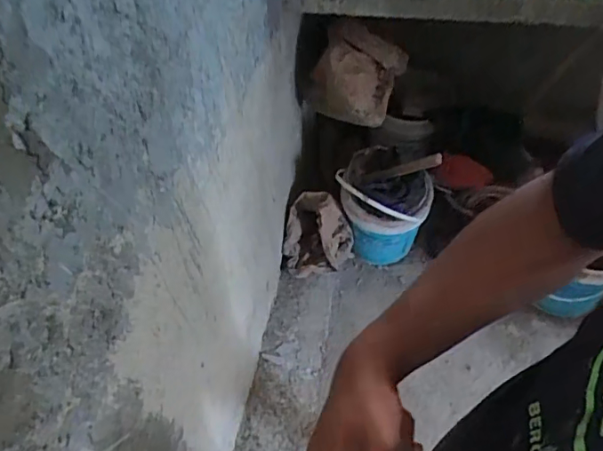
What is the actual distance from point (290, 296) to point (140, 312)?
94.4 cm

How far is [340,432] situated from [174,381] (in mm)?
589

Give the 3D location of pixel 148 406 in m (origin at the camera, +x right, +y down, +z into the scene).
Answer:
(-0.252, 0.299, 0.853)

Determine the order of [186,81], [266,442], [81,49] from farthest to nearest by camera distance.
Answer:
[266,442] → [186,81] → [81,49]

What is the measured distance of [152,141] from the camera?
0.760 metres

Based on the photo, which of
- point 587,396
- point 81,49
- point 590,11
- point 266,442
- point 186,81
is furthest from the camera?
point 266,442

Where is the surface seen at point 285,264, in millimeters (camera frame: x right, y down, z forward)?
(-55, 130, 1740)

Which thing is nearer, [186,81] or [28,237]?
[28,237]

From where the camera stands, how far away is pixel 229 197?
3.812ft

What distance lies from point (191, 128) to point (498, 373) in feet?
3.880

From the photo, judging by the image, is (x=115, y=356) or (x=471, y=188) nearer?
(x=115, y=356)

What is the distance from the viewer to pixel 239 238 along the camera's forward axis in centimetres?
126.6

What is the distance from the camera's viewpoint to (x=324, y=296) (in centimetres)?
171.0

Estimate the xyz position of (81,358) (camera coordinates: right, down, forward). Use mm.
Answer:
(-273, 165, 640)

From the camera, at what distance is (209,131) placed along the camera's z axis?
3.176 ft

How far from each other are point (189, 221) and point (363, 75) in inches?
27.55

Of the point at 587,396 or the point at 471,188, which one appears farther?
the point at 471,188

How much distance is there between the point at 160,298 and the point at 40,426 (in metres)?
0.297

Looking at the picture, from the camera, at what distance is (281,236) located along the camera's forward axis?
5.506 feet

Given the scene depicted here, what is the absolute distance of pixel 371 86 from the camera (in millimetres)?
1442

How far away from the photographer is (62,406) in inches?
24.11

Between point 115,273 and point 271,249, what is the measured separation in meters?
0.925

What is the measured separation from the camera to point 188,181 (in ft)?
2.953
